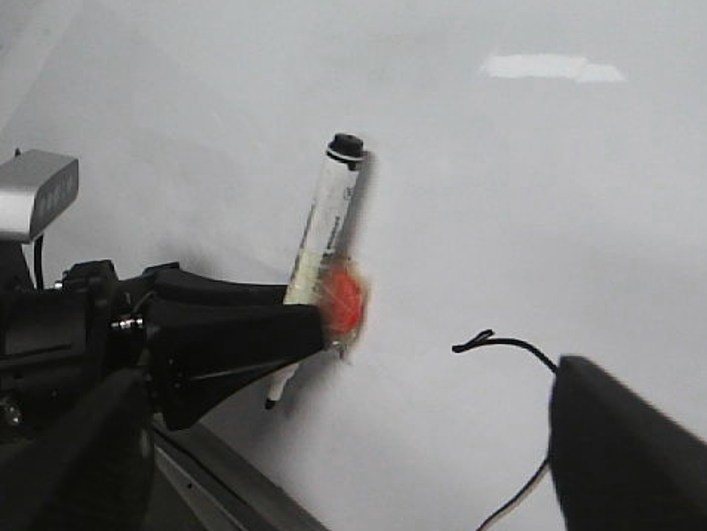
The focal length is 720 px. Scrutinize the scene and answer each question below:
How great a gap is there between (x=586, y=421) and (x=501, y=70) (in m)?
0.181

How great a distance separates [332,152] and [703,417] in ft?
0.536

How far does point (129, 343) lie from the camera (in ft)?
0.936

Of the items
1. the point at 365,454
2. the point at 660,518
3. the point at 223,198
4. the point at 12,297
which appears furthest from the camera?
the point at 223,198

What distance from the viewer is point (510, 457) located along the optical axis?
276 mm

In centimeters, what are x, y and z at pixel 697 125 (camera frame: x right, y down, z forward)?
(10.0, -4.1, 21.0)

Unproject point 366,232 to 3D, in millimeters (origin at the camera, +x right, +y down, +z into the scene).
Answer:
(6, -15, 316)

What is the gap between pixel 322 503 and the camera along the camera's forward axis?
36.8 centimetres

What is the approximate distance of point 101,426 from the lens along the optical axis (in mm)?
95

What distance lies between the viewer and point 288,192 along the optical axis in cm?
35.4

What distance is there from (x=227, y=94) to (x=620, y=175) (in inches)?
8.79

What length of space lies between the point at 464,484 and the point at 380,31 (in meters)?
0.186

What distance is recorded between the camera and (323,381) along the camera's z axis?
354 millimetres

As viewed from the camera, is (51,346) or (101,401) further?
(51,346)

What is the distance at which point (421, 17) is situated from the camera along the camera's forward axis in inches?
10.99

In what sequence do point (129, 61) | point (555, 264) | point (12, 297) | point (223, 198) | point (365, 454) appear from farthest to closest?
point (129, 61)
point (223, 198)
point (365, 454)
point (12, 297)
point (555, 264)

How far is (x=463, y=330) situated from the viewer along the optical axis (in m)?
0.284

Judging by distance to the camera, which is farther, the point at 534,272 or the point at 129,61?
the point at 129,61

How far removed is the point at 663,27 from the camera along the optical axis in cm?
21.3

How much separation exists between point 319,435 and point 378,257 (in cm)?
10.3

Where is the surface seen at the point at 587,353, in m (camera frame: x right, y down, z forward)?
(0.078, 0.029, 0.247)

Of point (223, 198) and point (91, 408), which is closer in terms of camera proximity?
point (91, 408)

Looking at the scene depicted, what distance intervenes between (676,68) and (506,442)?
0.145m
